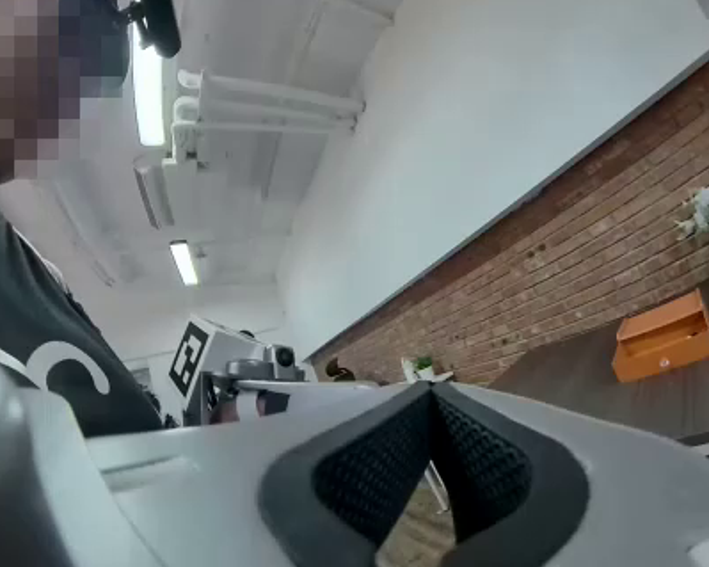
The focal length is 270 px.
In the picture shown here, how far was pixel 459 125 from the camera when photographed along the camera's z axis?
3.776 feet

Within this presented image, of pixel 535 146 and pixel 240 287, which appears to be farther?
pixel 240 287

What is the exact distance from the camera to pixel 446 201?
1.337 metres

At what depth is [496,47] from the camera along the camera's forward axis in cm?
85.2

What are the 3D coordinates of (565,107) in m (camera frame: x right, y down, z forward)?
(0.766, -0.678, 0.680)

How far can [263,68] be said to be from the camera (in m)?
1.764

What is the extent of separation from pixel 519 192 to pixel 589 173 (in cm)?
31.2

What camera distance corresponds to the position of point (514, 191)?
0.974 meters

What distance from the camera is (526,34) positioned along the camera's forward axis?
708mm

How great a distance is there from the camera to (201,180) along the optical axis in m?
2.634

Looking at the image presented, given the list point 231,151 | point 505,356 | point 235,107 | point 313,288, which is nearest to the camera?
point 505,356

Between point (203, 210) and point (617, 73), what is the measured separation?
3695mm

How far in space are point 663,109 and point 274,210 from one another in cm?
363.3

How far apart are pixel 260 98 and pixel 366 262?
4.946 feet

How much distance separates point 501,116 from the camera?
934 mm

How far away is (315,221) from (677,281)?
3.030 metres

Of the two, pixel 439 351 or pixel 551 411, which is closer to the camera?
pixel 551 411

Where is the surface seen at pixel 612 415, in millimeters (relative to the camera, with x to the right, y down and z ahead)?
(494, 291, 359)

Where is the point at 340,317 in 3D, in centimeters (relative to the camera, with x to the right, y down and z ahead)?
(-15.2, 35.2, 287.8)

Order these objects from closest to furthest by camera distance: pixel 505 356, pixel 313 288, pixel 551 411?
pixel 551 411
pixel 505 356
pixel 313 288

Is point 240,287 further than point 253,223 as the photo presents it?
Yes

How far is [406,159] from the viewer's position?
1.555 meters

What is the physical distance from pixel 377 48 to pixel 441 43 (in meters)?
0.714
